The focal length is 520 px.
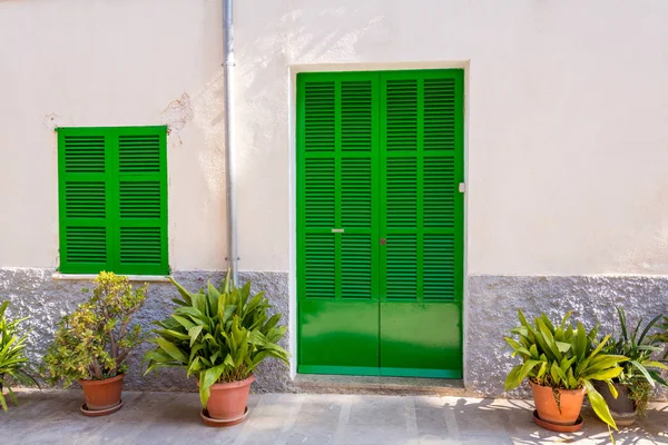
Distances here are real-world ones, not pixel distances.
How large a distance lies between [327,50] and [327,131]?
69cm

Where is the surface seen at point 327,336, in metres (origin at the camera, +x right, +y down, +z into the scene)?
(-0.06, 1.03, 4.66)

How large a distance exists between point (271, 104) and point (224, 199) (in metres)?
0.92

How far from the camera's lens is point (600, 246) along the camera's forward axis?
13.8 feet

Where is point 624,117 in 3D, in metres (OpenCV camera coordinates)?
(2.31, -0.84, 4.13)

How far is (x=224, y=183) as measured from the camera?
449 cm

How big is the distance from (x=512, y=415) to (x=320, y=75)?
323cm

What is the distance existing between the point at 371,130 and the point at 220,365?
2.31m

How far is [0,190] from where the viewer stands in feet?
15.5

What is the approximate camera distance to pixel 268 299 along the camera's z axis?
14.2ft

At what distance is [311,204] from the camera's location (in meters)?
4.64

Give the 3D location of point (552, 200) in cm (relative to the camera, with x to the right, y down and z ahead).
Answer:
(178, -18, 421)

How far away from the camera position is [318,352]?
4.67 m

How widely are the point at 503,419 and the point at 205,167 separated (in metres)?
3.18

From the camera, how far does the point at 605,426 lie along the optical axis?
3.79 metres

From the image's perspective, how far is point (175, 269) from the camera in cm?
459

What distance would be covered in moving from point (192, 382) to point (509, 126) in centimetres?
348

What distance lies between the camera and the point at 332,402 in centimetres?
432
